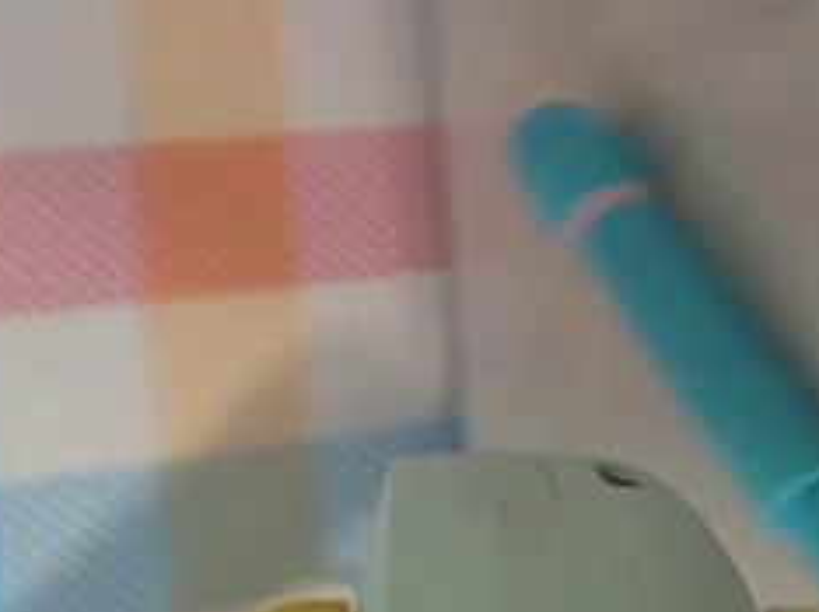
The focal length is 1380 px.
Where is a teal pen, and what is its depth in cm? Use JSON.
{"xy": [589, 180], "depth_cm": 49.3}
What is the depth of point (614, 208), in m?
0.482
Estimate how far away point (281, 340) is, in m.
0.781
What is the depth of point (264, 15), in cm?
78.5
